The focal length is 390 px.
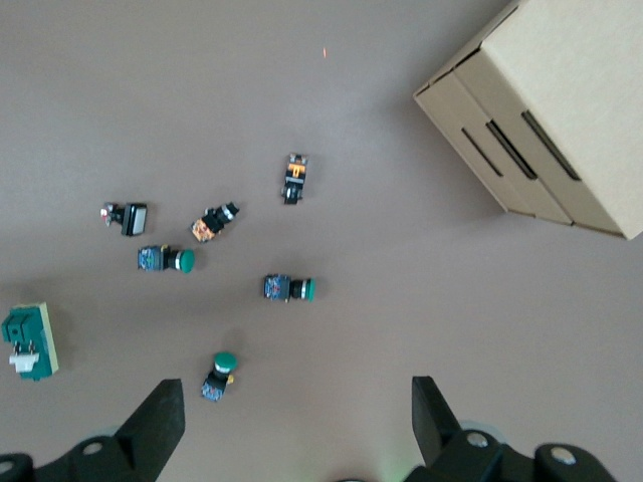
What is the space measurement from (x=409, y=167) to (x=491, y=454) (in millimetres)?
546

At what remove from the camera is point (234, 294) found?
25.20 inches

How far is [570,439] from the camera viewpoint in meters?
0.710

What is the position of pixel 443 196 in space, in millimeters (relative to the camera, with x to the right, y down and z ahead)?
(191, -74, 618)

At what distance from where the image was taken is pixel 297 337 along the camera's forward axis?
0.658 meters

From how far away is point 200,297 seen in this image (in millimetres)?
640

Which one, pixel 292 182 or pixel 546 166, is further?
pixel 292 182

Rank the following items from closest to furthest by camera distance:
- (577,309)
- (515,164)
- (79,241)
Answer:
(515,164)
(79,241)
(577,309)

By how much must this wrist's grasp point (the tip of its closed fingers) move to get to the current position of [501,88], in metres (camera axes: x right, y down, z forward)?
(0.180, -0.206, 0.204)

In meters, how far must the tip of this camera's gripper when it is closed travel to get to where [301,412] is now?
0.575

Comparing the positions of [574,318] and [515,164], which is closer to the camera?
[515,164]

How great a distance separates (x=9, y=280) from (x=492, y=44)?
756mm

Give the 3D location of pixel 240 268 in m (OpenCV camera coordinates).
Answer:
(-0.135, 0.042, 0.632)

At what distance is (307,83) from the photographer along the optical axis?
0.581m

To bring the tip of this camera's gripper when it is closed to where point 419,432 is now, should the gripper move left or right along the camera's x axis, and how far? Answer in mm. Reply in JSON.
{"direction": "right", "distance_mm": 45}

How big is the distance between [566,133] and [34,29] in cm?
70.3

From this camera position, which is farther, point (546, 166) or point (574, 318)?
point (574, 318)

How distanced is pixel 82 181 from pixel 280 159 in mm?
310

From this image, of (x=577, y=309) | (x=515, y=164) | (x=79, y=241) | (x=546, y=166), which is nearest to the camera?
(x=546, y=166)

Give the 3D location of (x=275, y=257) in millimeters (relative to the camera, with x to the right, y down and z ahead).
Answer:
(-78, 24, 630)

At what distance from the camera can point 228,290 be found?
0.639 m

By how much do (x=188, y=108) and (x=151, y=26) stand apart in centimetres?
12.5

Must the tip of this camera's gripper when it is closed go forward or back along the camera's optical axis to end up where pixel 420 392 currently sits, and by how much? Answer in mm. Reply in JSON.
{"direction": "back", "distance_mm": 26}

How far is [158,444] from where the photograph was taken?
0.416 feet

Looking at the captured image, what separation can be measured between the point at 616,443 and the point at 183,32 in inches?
40.15

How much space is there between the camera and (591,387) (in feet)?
2.267

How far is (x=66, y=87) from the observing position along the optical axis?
57.3 centimetres
